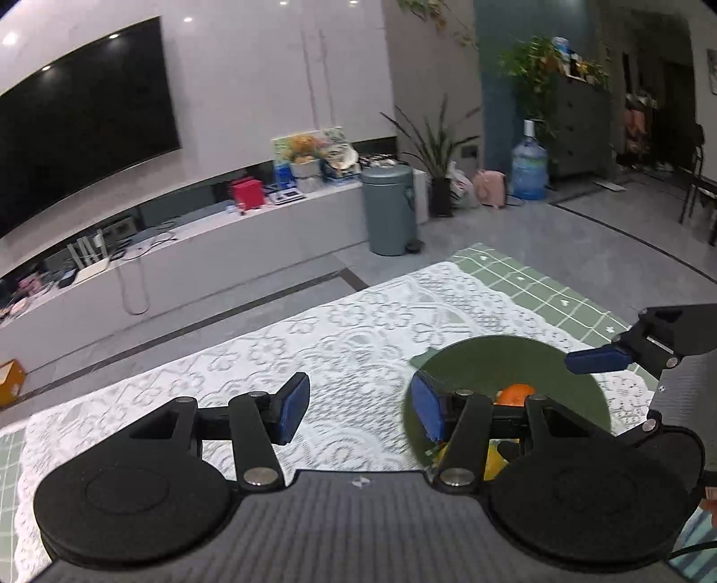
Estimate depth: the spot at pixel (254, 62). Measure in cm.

That's 128.3 centimetres.

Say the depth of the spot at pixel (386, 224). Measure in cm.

152.6 centimetres, roughly.

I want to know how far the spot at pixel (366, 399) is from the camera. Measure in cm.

39.2 centimetres.

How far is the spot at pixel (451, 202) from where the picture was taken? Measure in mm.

It's roughly 1913 millimetres from the lens.

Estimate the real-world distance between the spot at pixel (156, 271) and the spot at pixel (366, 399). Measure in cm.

I'd say 131.4 centimetres.

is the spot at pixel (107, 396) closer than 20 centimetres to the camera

No

